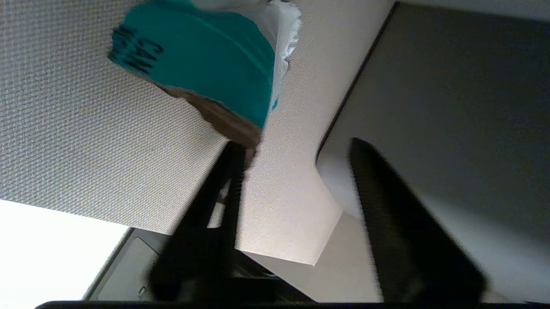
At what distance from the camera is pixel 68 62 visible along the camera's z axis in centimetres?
12.4

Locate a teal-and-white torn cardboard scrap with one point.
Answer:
[202, 56]

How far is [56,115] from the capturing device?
127mm
